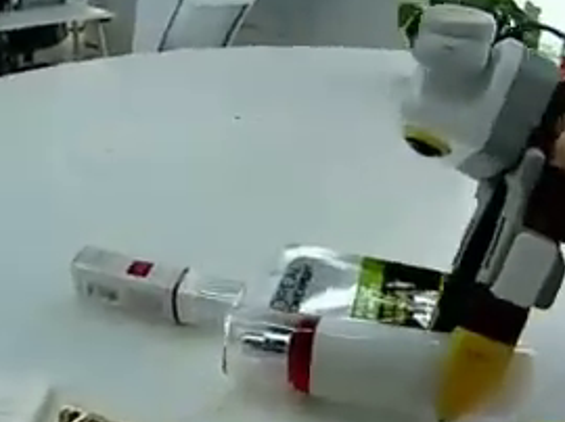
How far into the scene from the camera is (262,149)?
1.791 feet

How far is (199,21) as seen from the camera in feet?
4.01

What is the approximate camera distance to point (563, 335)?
28.2 centimetres

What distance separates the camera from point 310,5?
3.02 m

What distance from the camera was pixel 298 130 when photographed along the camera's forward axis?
0.62m

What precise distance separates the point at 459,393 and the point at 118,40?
119.05 inches

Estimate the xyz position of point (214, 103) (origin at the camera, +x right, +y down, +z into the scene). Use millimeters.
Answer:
(-116, -172, 701)

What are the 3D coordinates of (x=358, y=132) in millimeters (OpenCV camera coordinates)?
(111, -118, 648)

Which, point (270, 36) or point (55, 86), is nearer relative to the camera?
point (55, 86)

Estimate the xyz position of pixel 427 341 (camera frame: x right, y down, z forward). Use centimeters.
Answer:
(7.1, 6.6, 20.5)

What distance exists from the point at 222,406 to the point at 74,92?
679mm

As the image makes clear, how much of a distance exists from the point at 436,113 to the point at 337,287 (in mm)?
161

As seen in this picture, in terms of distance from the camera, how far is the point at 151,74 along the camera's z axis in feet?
2.81

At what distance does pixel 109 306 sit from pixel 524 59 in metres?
0.29

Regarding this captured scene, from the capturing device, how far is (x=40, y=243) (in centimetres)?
33.6

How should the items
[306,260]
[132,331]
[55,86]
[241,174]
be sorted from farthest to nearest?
[55,86]
[241,174]
[306,260]
[132,331]

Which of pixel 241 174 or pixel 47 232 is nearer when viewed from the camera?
pixel 47 232

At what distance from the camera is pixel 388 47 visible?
2706 mm

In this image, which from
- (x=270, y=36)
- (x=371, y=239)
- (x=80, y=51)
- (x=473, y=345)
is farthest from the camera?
(x=270, y=36)

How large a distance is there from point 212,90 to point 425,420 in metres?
0.67

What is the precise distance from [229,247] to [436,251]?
18.1 centimetres

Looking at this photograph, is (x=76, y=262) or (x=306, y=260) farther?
(x=306, y=260)

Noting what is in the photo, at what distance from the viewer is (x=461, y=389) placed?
0.17 meters
